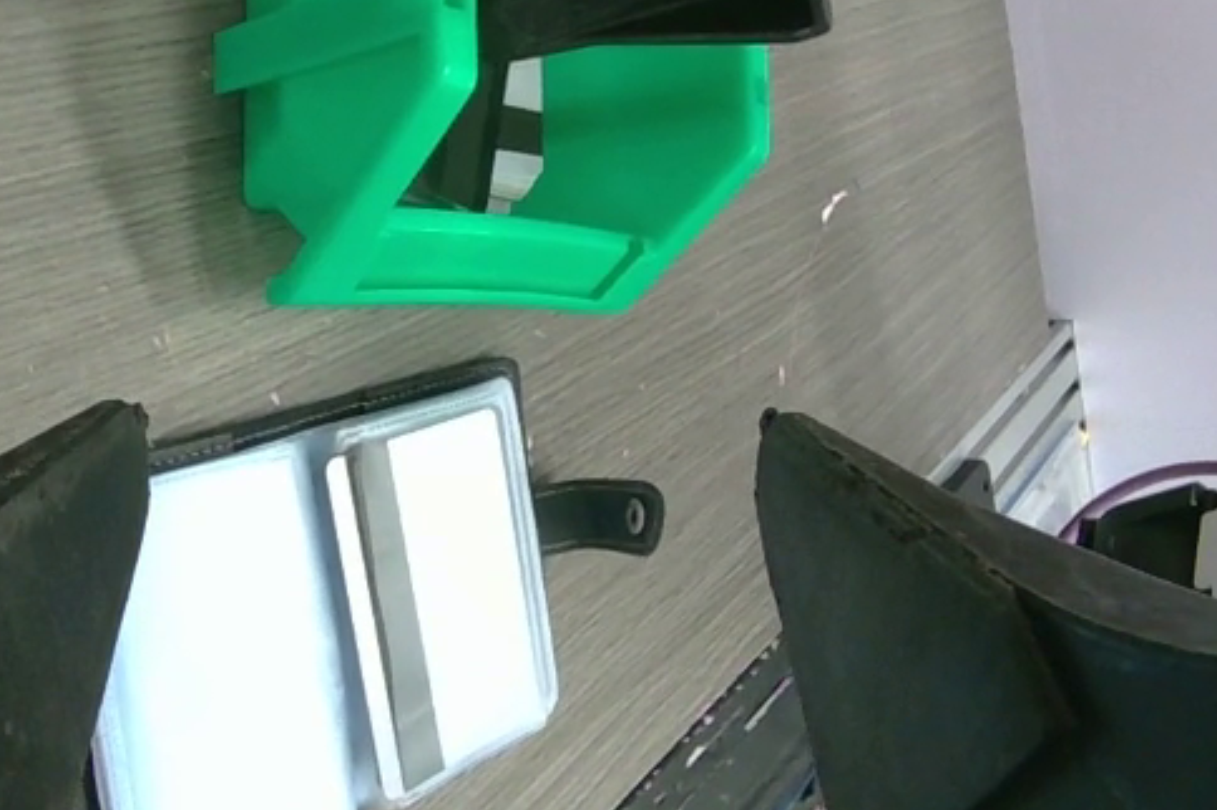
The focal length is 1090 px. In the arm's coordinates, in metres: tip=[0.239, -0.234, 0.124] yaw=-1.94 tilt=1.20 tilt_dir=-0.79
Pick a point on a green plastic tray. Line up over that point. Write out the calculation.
Green plastic tray: at (345, 56)
Going straight down, the gripper lands at: (67, 438)
Gap right in the image ≈ 0.026 m
Gap up in the image ≈ 0.076 m
Image right, in the arm's axes = (cos(yaw), sin(yaw)) = (cos(-1.94), sin(-1.94)) = (-0.361, -0.933)
Image up, in the arm's axes = (-sin(yaw), cos(yaw)) = (0.933, -0.361)
Move = gap right · image right + gap up · image up = 0.026 · (-0.361, -0.933) + 0.076 · (0.933, -0.361) = (0.062, -0.052) m
New position = tip + move = (0.239, -0.234) + (0.062, -0.052) = (0.301, -0.286) m
Length of the move = √(0.062² + (-0.052)²) = 0.081 m
Lined up already (within 0.02 m)? 0.081 ≥ 0.02, so no
